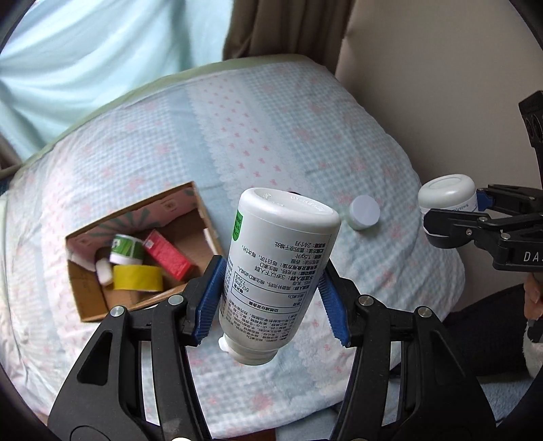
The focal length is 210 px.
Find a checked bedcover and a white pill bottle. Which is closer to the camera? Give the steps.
Checked bedcover: at (288, 136), depth ≈ 49.4 cm
White pill bottle: at (278, 265), depth ≈ 7.8 cm
Depths: 7.8 < 49.4
Answer: white pill bottle
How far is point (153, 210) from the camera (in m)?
0.325
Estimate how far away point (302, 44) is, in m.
0.635
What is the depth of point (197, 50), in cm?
64.1
